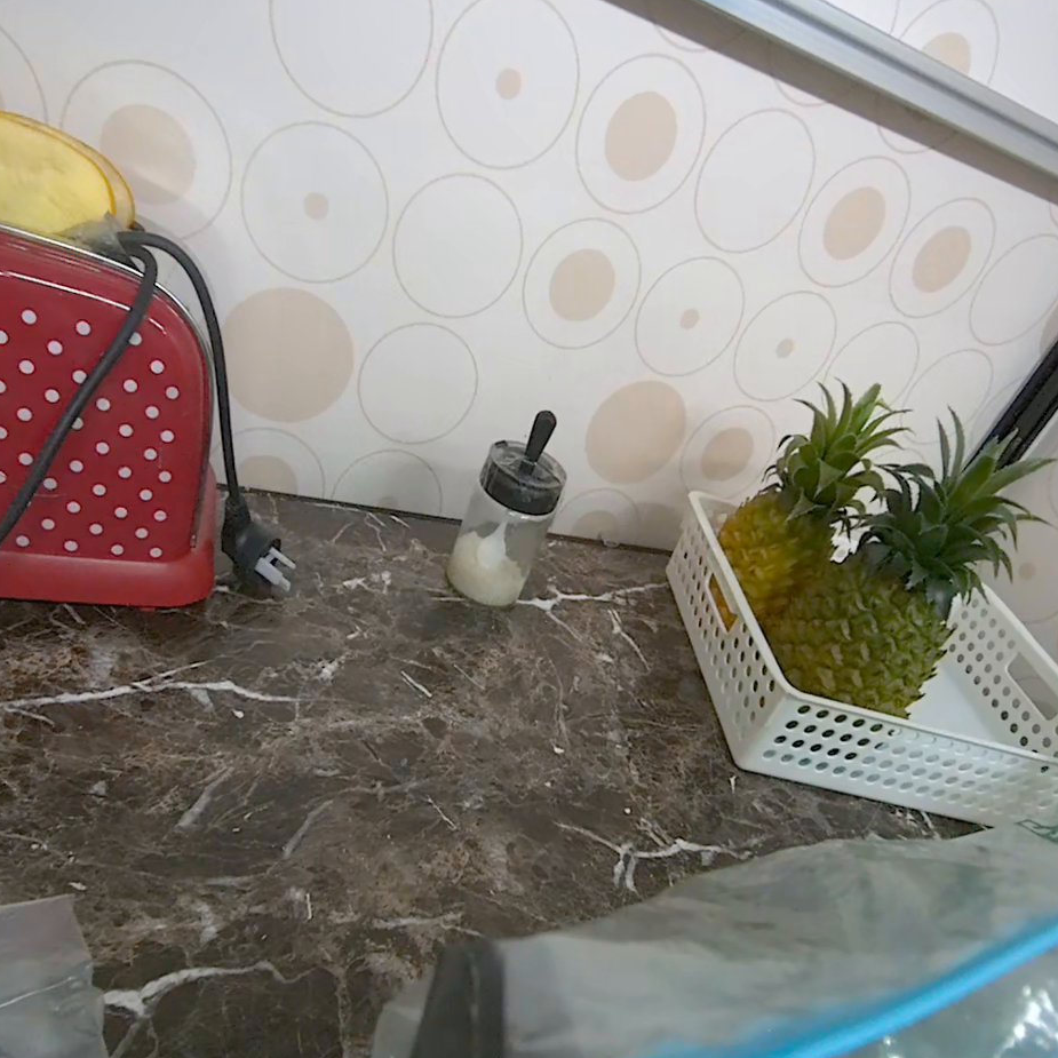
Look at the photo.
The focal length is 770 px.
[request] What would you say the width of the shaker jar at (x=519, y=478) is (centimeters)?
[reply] 6.3 cm.
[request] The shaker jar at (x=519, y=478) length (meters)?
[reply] 0.151 m.
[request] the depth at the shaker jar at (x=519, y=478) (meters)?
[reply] 0.555 m.
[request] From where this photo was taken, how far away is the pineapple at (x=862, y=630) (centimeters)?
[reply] 54.3 cm.
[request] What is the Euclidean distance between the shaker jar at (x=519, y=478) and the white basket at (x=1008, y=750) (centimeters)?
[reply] 39.4 cm.
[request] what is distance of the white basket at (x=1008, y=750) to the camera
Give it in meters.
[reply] 0.547 m.
